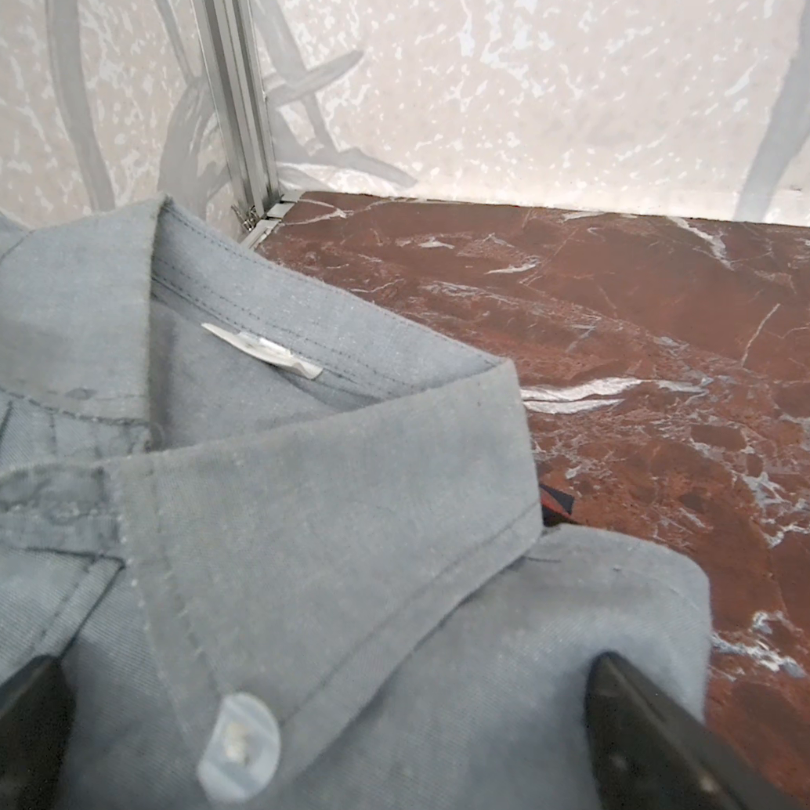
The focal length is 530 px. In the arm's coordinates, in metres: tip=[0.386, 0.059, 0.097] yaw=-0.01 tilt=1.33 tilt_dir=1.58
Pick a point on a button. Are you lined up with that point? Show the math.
Button: at (257, 746)
Spot straight below the gripper: (325, 692)
Gap right in the picture: about -0.009 m
Gap up in the picture: about -0.012 m
Picture right, in the arm's axes = (cos(yaw), sin(yaw)) = (cos(-0.01), sin(-0.01)) = (1.000, -0.010)
Picture up, in the arm's axes = (-sin(yaw), cos(yaw)) = (0.010, 1.000)
Move = gap right * picture right + gap up * picture up = -0.009 * (1.000, -0.010) + (-0.012) * (0.010, 1.000) = (-0.009, -0.012) m
New position = tip + move = (0.386, 0.059) + (-0.009, -0.012) = (0.377, 0.047) m
Length of the move = sqrt((-0.009)^2 + (-0.012)^2) = 0.015 m
Lined up (within 0.02 m)? 0.015 < 0.02, so yes
